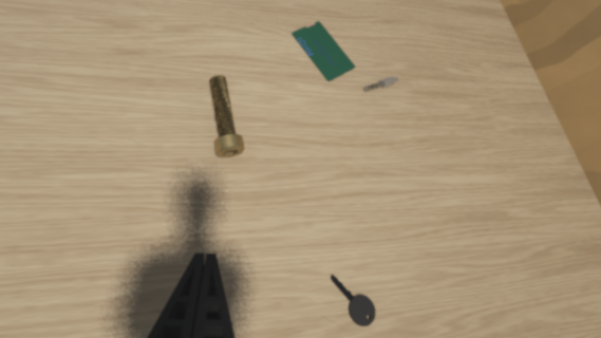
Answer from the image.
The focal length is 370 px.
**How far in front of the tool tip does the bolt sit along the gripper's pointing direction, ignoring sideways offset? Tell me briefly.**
Still 27.7 centimetres.

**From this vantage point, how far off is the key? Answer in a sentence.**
It's roughly 36.8 centimetres from the lens.

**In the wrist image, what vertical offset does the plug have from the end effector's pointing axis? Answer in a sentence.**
Move 1.8 centimetres up.

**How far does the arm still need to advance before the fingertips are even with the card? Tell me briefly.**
Still 39.9 centimetres.

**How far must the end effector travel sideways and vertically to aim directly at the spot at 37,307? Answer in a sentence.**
Move 15.5 centimetres left and 14.0 centimetres down to align with the spot at 37,307.

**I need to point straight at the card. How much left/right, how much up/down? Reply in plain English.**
12.6 centimetres right and 6.0 centimetres up in the gripper's own frame.

